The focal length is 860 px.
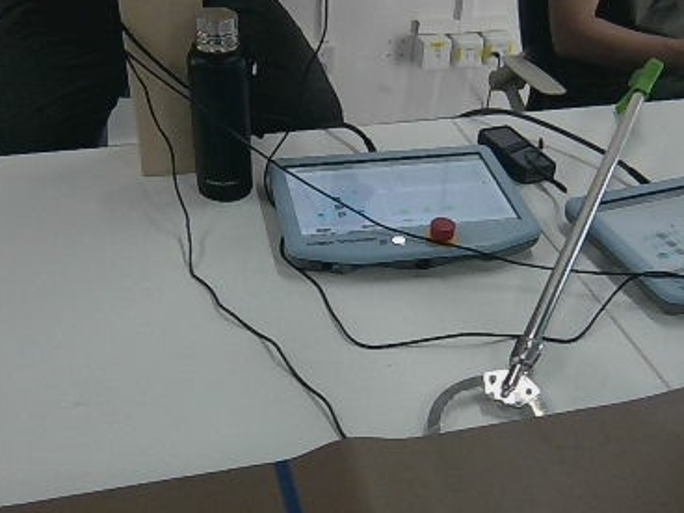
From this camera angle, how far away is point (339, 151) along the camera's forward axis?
1179 millimetres

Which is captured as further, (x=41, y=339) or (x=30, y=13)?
(x=30, y=13)

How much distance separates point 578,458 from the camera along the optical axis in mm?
617

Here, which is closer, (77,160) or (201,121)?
(201,121)

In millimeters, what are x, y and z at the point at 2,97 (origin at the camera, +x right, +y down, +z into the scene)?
(-478, -224, 1231)

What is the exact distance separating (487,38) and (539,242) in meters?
1.672

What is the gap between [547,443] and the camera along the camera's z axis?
2.058 ft

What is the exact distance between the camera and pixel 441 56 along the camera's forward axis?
2535mm

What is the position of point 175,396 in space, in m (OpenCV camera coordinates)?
(-0.155, 0.131, 0.799)

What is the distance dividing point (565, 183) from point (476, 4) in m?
1.544

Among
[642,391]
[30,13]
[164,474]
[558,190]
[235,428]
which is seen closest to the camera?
[164,474]

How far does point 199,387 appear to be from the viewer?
31.89 inches

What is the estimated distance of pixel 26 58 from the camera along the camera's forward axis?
1260mm

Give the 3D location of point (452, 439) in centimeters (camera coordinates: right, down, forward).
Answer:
(8.1, 13.4, 62.7)

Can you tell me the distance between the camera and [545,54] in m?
1.841

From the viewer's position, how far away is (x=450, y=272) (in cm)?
97.0

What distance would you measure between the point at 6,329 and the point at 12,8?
25.87 inches

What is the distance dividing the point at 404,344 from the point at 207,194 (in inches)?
14.00

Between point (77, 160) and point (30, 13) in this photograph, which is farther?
point (30, 13)

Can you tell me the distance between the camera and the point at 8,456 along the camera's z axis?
2.402 feet

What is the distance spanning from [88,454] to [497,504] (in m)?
0.360

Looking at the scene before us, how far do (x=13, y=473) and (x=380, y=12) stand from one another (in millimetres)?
2000

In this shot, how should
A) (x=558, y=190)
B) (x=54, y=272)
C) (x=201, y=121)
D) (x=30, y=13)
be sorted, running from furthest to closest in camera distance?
1. (x=30, y=13)
2. (x=558, y=190)
3. (x=201, y=121)
4. (x=54, y=272)
